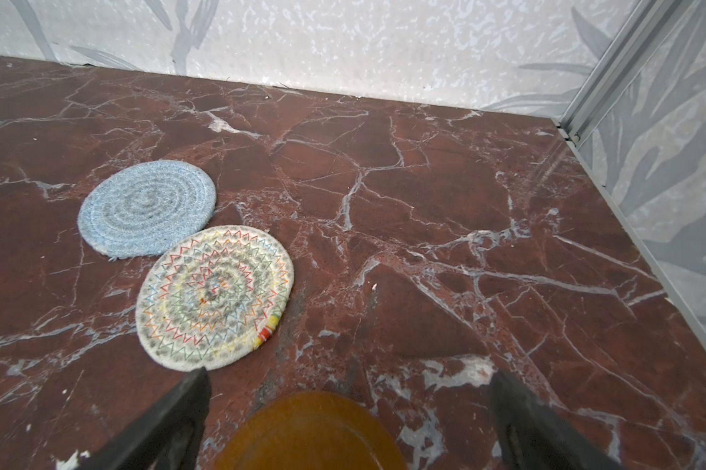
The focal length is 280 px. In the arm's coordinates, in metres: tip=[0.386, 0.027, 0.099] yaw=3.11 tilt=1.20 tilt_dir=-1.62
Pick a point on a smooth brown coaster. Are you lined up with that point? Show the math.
Smooth brown coaster: at (312, 431)
Where the gripper would land if it went straight down: (333, 426)
Gap right in the image: about -0.012 m
Gap up in the image: about -0.002 m
Image right, in the arm's axes = (cos(yaw), sin(yaw)) = (cos(3.11), sin(3.11)) = (-1.000, 0.032)
Image up, in the arm's axes = (-sin(yaw), cos(yaw)) = (-0.032, -1.000)
Move = gap right * image right + gap up * image up = -0.012 * (-1.000, 0.032) + (-0.002) * (-0.032, -1.000) = (0.012, 0.002) m
New position = tip + move = (0.386, 0.027) + (0.012, 0.002) = (0.398, 0.029) m
Length of the move = sqrt(0.012^2 + 0.002^2) = 0.012 m
Lined up (within 0.02 m)? 0.012 < 0.02, so yes
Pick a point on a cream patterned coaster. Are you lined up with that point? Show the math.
Cream patterned coaster: at (218, 285)
Where the gripper would land if it went straight down: (333, 426)
Gap right in the image: about -0.086 m
Gap up in the image: about 0.080 m
Image right, in the arm's axes = (cos(yaw), sin(yaw)) = (cos(3.11), sin(3.11)) = (-1.000, 0.032)
Image up, in the arm's axes = (-sin(yaw), cos(yaw)) = (-0.032, -1.000)
Move = gap right * image right + gap up * image up = -0.086 * (-1.000, 0.032) + 0.080 * (-0.032, -1.000) = (0.083, -0.083) m
New position = tip + move = (0.386, 0.027) + (0.083, -0.083) = (0.469, -0.056) m
Length of the move = sqrt(0.083^2 + (-0.083)^2) = 0.117 m
Lined up (within 0.02 m)? 0.117 >= 0.02, so no
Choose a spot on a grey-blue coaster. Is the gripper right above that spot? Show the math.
Grey-blue coaster: at (151, 205)
Where the gripper would land if it went straight down: (333, 426)
Gap right in the image: about -0.163 m
Gap up in the image: about 0.150 m
Image right, in the arm's axes = (cos(yaw), sin(yaw)) = (cos(3.11), sin(3.11)) = (-1.000, 0.032)
Image up, in the arm's axes = (-sin(yaw), cos(yaw)) = (-0.032, -1.000)
Move = gap right * image right + gap up * image up = -0.163 * (-1.000, 0.032) + 0.150 * (-0.032, -1.000) = (0.158, -0.155) m
New position = tip + move = (0.386, 0.027) + (0.158, -0.155) = (0.544, -0.128) m
Length of the move = sqrt(0.158^2 + (-0.155)^2) = 0.221 m
Lined up (within 0.02 m)? 0.221 >= 0.02, so no
